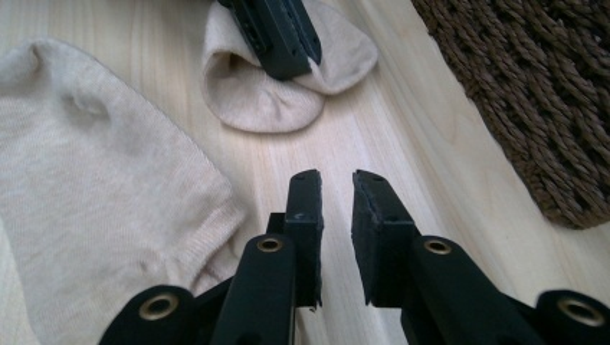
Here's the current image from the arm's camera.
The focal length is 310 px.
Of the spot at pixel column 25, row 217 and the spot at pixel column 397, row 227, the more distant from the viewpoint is the spot at pixel column 25, row 217.
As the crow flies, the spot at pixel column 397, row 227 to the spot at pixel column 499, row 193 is 4.4 in.
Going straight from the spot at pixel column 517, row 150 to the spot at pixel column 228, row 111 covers 5.7 in.
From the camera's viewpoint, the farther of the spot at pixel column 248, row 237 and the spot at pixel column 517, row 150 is the spot at pixel column 517, row 150.
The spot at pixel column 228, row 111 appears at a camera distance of 6.2 in.
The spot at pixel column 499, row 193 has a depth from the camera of 6.0 in.
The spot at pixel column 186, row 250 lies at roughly 4.6 in from the camera.
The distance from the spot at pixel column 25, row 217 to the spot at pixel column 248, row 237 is 3.6 in.
